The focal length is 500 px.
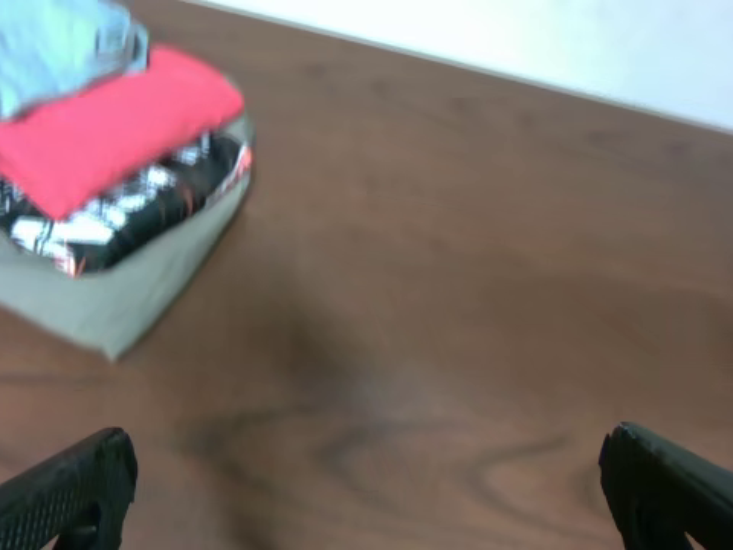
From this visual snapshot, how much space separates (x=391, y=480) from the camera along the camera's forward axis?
0.366m

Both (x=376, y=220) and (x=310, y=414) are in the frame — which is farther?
(x=376, y=220)

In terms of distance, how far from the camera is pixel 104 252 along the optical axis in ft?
1.152

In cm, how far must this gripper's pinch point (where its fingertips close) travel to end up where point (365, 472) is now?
29.2

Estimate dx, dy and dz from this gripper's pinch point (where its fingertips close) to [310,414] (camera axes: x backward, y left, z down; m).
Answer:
(-0.285, 0.043, 0.073)

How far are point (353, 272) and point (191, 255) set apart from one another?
0.470 feet

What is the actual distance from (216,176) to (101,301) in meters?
0.137

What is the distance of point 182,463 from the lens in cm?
34.2

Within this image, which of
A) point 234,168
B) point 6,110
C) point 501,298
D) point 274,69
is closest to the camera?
point 6,110

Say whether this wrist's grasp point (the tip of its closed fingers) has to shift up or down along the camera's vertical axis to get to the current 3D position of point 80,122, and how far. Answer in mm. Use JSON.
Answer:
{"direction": "up", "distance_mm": 143}

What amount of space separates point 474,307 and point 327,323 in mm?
142

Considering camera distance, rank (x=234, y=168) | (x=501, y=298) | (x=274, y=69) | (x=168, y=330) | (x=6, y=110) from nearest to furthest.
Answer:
(x=6, y=110)
(x=168, y=330)
(x=234, y=168)
(x=501, y=298)
(x=274, y=69)

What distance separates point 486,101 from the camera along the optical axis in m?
0.666

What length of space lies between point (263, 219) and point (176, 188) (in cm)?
9.6

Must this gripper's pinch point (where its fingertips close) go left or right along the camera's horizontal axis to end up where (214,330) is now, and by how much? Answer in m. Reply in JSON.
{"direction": "left", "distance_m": 0.123}

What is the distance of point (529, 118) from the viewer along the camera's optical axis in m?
0.666

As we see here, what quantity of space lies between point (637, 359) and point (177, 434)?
41.8 centimetres

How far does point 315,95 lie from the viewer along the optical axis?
59.6cm

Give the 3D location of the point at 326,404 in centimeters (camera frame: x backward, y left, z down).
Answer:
(-38.8, 3.2, 10.1)

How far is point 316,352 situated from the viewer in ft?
1.347

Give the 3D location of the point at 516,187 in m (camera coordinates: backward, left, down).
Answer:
(-0.581, -0.177, -0.103)

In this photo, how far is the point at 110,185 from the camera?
1.207 ft

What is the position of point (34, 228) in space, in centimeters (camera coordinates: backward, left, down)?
(-34.1, 22.9, -3.2)

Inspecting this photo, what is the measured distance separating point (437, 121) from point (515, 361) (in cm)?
32.4

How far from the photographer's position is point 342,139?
0.563 metres

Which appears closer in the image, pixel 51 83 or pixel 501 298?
pixel 51 83
